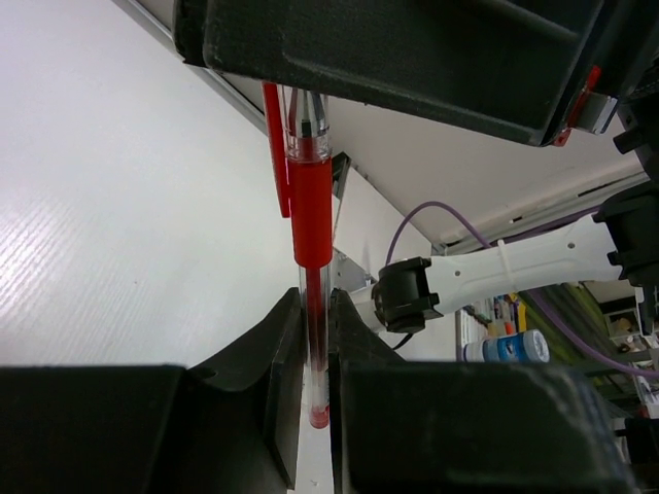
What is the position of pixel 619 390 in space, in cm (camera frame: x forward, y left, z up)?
(319.1, -228.5, -114.6)

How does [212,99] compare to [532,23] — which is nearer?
[532,23]

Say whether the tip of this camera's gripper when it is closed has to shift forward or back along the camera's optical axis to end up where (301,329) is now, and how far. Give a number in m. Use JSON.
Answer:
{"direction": "back", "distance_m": 0.036}

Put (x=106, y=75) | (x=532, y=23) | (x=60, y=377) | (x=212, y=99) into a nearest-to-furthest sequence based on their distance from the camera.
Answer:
(x=60, y=377), (x=532, y=23), (x=106, y=75), (x=212, y=99)

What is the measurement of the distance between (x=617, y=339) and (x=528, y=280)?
5.442m

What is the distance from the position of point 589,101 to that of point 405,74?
2.06 inches

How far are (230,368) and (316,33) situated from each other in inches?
2.42

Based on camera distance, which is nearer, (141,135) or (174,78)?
(141,135)

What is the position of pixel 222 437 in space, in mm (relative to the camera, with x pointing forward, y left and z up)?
(49, 13, -23)

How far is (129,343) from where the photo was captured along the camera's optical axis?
378 mm

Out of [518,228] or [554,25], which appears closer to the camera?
[554,25]

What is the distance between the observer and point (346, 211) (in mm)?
708

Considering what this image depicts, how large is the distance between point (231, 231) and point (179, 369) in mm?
493

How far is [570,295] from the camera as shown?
4310 millimetres

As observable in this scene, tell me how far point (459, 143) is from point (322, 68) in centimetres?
68.4

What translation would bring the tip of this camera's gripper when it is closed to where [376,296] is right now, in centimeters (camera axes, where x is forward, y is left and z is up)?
(38.2, -6.3, -4.7)

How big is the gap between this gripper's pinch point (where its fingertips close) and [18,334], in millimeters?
304

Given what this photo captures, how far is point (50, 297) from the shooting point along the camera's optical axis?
34.5 cm

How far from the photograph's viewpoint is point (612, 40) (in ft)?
0.317

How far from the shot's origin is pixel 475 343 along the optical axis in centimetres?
80.9

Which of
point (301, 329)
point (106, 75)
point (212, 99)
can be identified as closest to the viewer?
point (301, 329)

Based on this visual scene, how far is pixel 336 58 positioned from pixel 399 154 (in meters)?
0.698

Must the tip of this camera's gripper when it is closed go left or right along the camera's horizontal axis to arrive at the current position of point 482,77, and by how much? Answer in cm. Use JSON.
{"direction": "right", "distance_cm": 4.0}

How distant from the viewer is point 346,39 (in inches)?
2.78

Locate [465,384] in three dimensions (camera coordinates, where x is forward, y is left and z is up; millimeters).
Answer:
(33, -11, -11)

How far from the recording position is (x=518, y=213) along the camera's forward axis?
31.58 inches

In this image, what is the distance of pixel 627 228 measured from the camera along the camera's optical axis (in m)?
0.393
